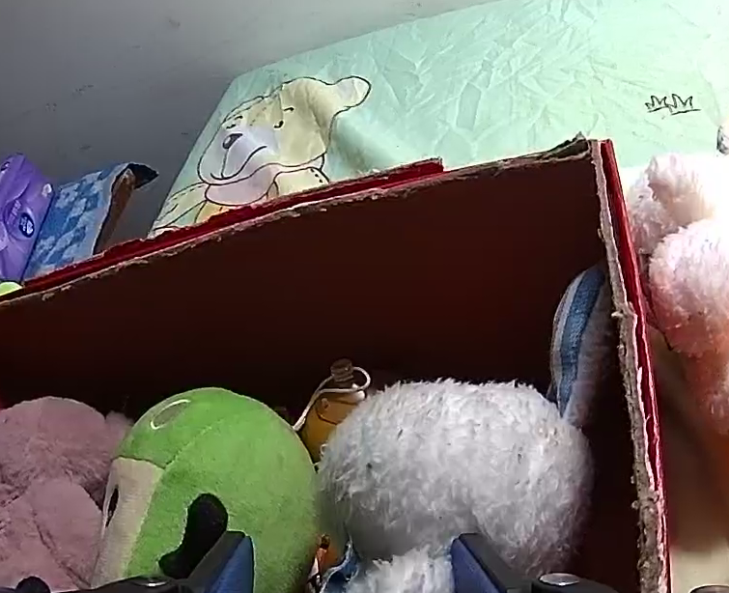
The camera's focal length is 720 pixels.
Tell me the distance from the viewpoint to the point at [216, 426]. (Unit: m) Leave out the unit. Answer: 0.219
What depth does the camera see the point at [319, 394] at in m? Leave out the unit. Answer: 0.269
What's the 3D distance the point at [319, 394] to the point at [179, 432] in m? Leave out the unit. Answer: 0.065
